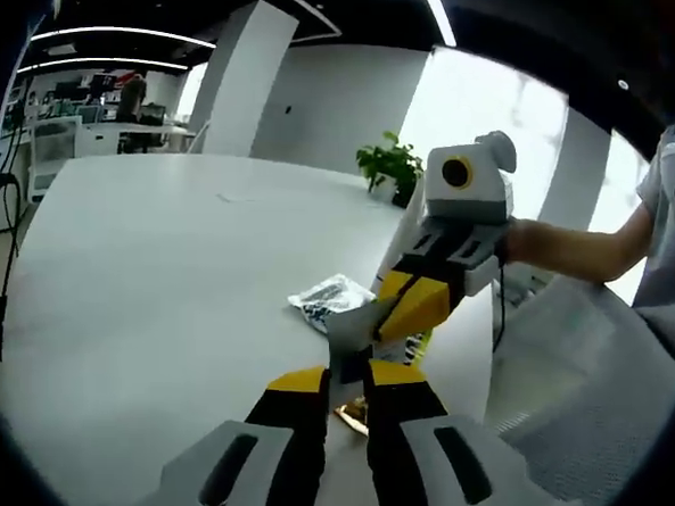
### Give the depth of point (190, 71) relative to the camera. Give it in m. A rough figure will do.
3.5

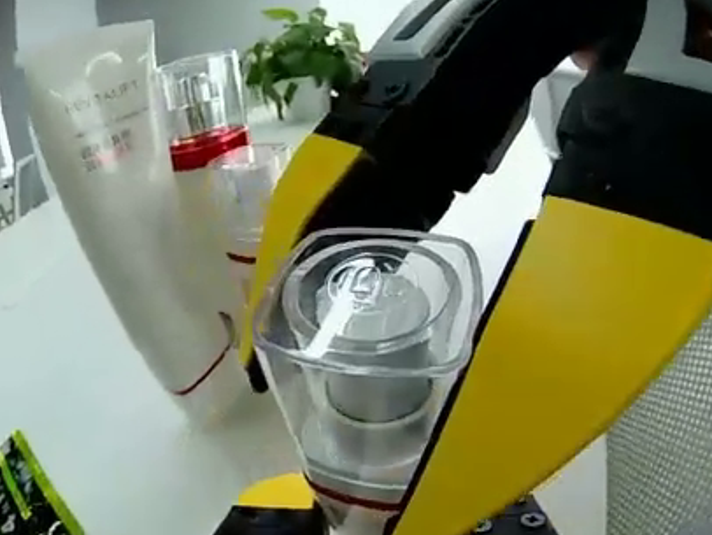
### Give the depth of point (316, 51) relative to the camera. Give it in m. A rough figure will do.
0.8

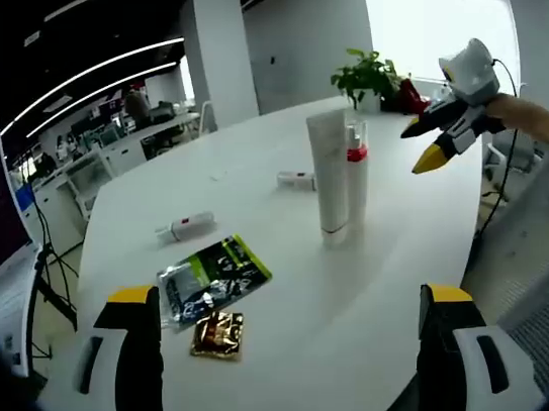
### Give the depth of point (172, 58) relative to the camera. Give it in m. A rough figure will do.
4.3

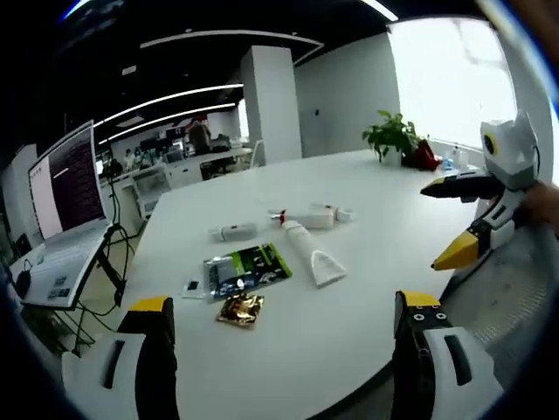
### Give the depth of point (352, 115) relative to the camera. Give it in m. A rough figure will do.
2.6

